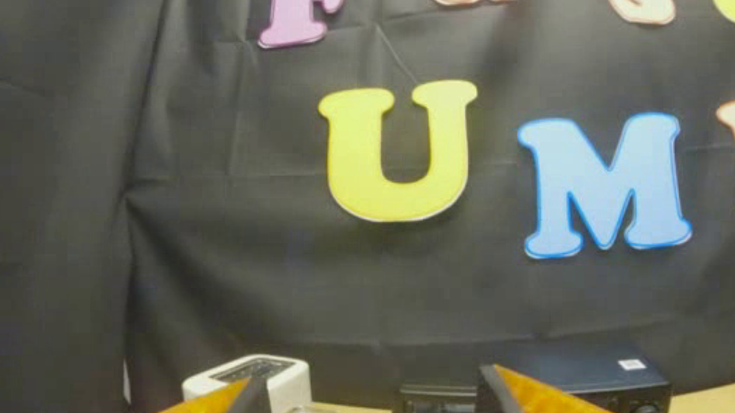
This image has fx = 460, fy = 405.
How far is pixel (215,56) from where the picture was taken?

114.5cm

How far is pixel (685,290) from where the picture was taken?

74.7cm

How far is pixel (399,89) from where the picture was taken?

99.8cm

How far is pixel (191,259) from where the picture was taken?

100.1cm

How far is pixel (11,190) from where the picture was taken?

70.6cm

